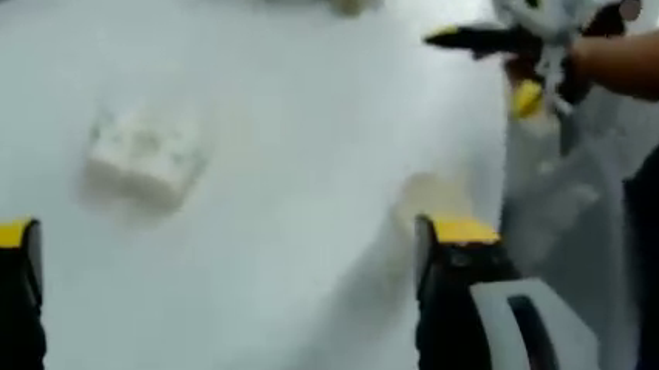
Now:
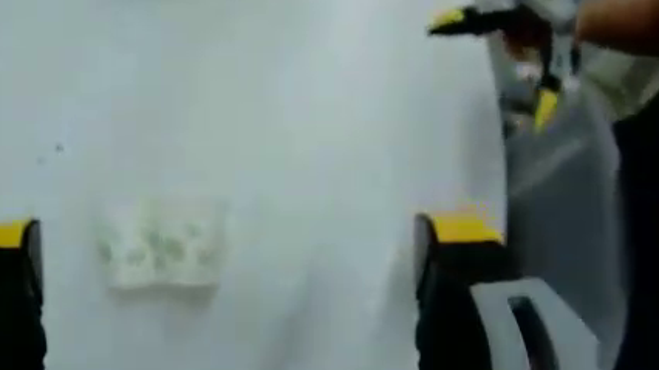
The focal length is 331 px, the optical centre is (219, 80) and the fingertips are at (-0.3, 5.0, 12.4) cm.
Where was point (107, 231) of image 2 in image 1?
[104, 115]
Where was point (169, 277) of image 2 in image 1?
[141, 166]
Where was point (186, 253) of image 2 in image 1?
[161, 148]
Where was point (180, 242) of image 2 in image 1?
[159, 136]
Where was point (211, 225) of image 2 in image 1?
[193, 137]
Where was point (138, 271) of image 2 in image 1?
[116, 149]
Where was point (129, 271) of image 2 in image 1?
[109, 146]
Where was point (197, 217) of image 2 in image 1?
[183, 128]
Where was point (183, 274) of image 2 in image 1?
[154, 167]
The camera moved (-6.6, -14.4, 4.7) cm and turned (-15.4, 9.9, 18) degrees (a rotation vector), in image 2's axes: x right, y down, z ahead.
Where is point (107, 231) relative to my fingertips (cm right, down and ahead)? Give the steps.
In image 1: (104, 115)
Lens distortion: too large to triangulate
Depth by eye ≈ 27.3 cm
Right of the camera ≈ -10.5 cm
Down from the camera ≈ 14.1 cm
From the fingertips = (right, down, depth) - fingertips = (-10.5, 14.1, 27.3) - (-0.3, 5.0, 12.4) = (-10.2, 9.1, 14.9) cm
Between the fingers? no
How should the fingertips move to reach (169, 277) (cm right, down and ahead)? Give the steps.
In image 1: (141, 166)
Lens distortion: too large to triangulate
Depth by eye ≈ 25.3 cm
Right of the camera ≈ -4.4 cm
Down from the camera ≈ 17.5 cm
From the fingertips = (right, down, depth) - fingertips = (-4.4, 17.5, 25.3) - (-0.3, 5.0, 12.4) = (-4.1, 12.5, 12.9) cm
Between the fingers? no
